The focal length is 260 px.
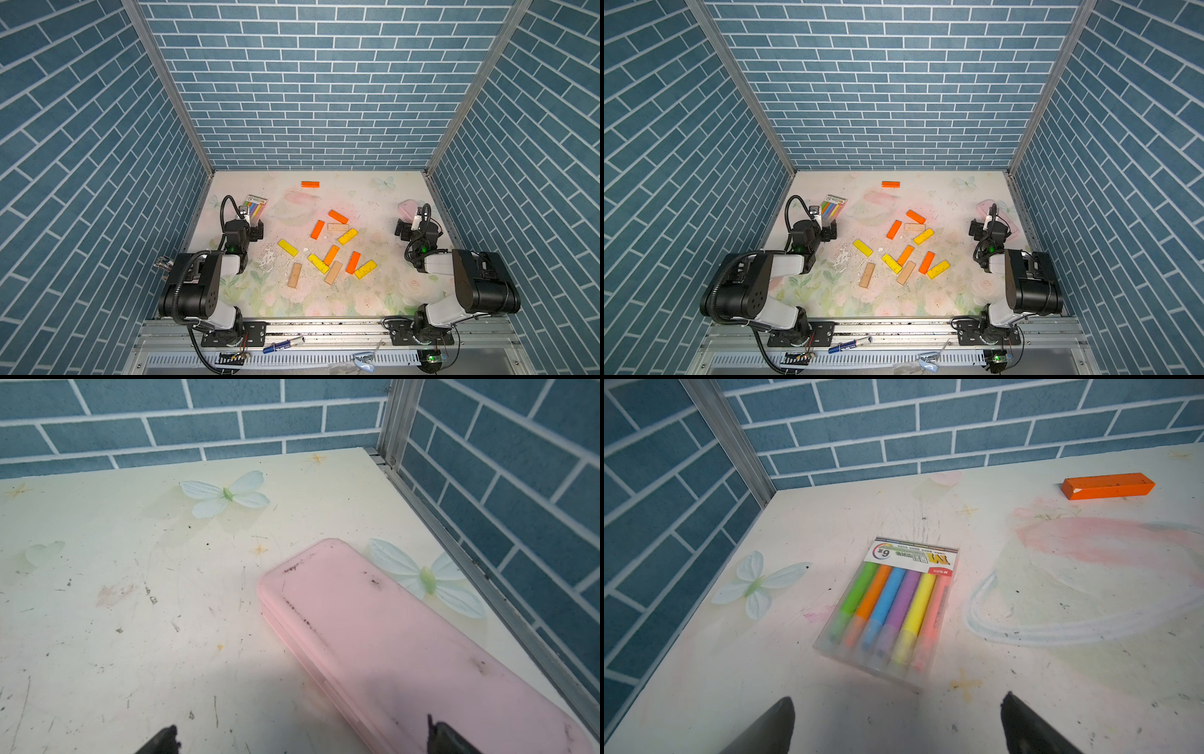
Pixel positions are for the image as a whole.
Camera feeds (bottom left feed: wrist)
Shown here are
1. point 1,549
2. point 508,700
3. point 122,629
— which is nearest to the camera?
point 508,700

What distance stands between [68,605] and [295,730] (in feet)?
0.674

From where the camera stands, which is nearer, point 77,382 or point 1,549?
point 1,549

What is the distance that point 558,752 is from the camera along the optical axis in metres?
0.118

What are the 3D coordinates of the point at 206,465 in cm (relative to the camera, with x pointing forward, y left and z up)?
(36.4, 12.9, 12.9)

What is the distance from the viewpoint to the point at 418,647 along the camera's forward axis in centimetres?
15.4

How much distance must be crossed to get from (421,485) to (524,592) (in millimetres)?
199

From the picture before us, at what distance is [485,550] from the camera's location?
0.998 ft

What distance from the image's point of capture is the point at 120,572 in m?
0.230

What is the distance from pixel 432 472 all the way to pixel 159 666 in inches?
15.53

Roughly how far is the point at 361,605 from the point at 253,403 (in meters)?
0.324

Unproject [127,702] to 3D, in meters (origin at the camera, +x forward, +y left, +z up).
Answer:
(0.156, 0.111, -0.082)

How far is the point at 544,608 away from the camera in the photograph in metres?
0.245

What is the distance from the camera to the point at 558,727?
0.125 m

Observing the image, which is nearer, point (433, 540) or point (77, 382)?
point (433, 540)

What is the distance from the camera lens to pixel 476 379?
29.4 centimetres

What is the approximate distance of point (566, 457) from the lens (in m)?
0.218
